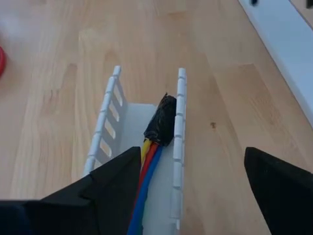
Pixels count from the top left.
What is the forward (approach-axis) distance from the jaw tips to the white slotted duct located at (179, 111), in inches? 0.9 in
